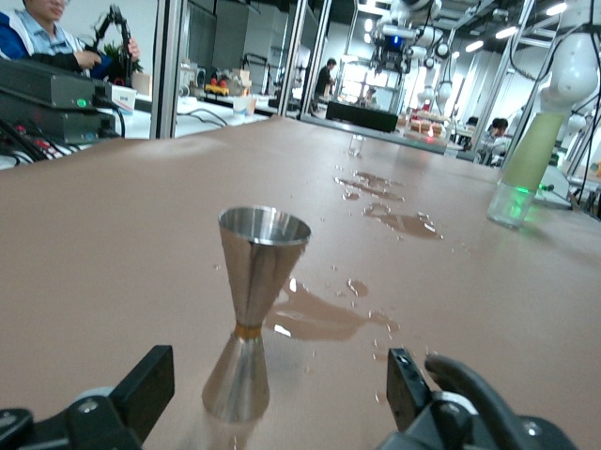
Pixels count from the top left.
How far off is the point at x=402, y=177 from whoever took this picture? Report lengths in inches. 41.2 in
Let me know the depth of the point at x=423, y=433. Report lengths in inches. 3.6 in
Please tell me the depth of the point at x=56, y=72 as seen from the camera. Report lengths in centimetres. 64.9 cm
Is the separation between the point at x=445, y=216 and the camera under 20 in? no
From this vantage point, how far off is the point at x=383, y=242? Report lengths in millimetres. 532 mm
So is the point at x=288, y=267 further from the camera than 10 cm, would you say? yes
